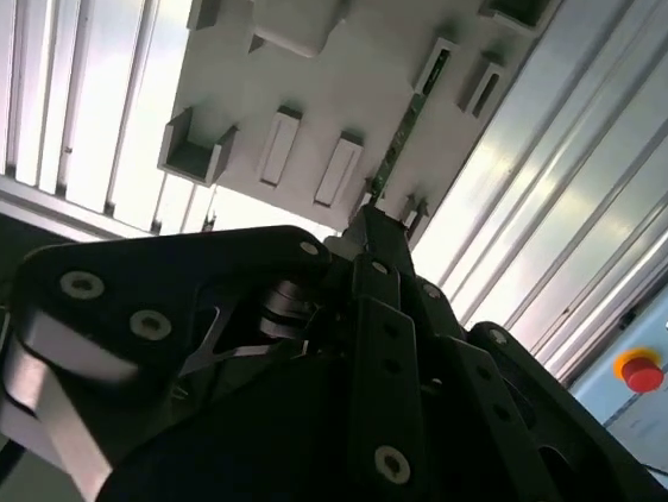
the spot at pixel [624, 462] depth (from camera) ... 4 in
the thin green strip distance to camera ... 13 in
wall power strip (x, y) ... can't see any wall power strip
